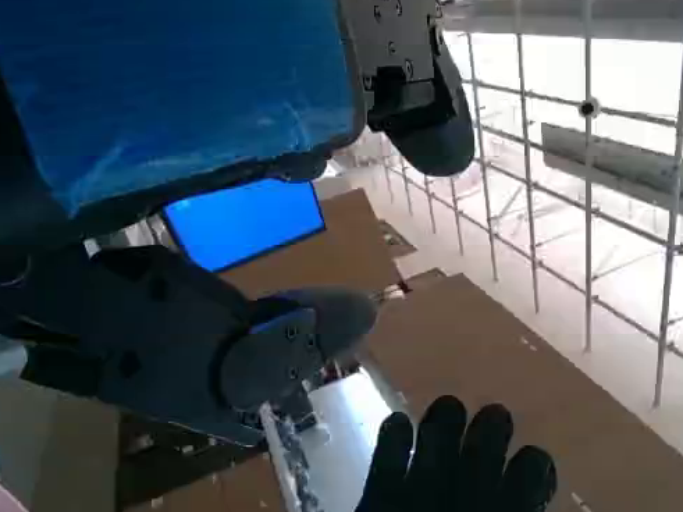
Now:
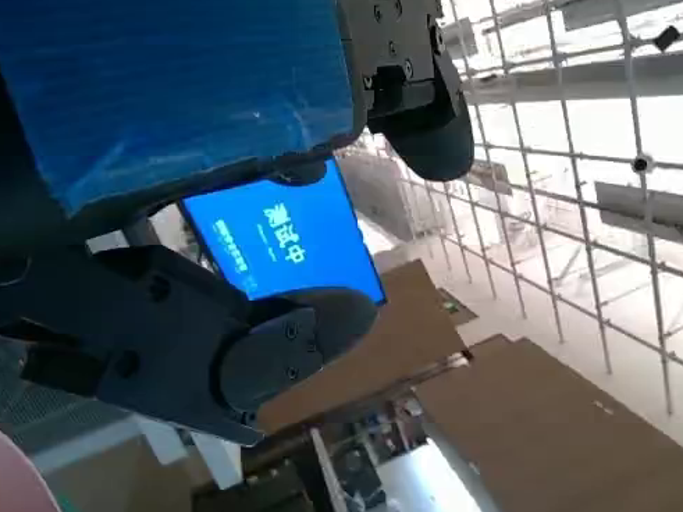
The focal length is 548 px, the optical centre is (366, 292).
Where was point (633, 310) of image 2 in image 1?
[565, 253]
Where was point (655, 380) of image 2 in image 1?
[578, 320]
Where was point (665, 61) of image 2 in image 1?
[623, 3]
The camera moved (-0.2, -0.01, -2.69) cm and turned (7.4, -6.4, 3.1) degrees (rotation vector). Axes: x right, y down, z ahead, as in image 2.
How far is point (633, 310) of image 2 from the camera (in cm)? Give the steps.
Same point in image 1: (565, 253)
Lens distortion: small
With the camera's turn undone = (565, 253) rotated by (-7.4, 6.4, -3.1) degrees = (636, 311)
Shift in x = 636 - 633 = 3 px, too small to triangulate
Depth ≈ 365.0 cm
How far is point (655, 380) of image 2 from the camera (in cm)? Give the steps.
Same point in image 1: (578, 320)
Lens distortion: small
With the camera's turn undone = (578, 320) rotated by (-7.4, 6.4, -3.1) degrees = (659, 381)
Shift in x = 659 - 655 = 4 px, too small to triangulate
Depth ≈ 331.9 cm
